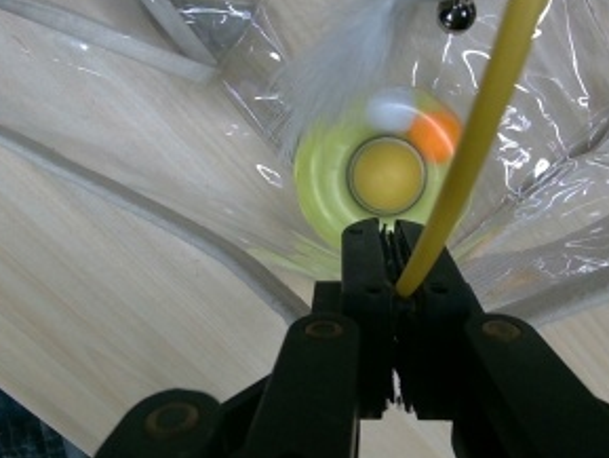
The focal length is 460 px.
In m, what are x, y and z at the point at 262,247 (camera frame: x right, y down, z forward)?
(-0.026, 0.012, 0.294)

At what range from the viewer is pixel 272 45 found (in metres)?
0.260

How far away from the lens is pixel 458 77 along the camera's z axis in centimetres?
26.0

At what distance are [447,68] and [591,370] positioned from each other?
0.243 meters

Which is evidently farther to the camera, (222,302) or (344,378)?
(222,302)

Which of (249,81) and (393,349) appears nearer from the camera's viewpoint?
(393,349)

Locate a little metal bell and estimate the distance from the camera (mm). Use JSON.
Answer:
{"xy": [454, 15], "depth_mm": 248}

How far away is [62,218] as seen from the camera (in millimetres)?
290

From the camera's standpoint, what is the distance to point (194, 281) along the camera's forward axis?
0.301 metres

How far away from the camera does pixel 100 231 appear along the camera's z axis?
292mm

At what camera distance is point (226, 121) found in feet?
0.893

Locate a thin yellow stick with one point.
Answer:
(475, 136)

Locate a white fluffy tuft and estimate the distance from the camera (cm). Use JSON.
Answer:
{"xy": [344, 55], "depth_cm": 26.0}

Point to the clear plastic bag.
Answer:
(114, 93)

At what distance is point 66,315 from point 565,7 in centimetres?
35.8

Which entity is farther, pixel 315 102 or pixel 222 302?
pixel 222 302

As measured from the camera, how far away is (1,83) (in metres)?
0.269

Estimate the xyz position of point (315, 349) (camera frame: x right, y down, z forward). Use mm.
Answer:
(2, 18, 70)

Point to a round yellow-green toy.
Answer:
[350, 182]

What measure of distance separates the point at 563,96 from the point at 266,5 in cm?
18.2

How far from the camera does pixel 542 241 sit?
0.952 ft

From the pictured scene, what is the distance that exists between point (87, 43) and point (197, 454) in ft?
0.878
